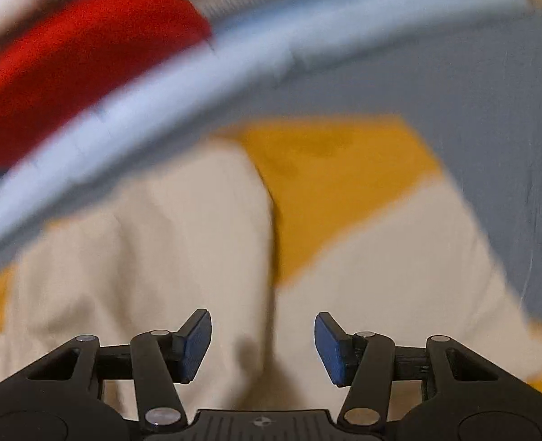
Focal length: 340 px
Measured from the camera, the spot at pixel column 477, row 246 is 8.2 inches away.
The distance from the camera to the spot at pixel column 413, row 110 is 13.4 inches.
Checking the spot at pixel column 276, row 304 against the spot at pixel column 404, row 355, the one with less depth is the spot at pixel column 404, row 355.
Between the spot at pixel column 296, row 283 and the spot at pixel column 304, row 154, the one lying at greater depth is the spot at pixel column 304, row 154.
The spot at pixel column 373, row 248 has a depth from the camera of 9.4 inches.
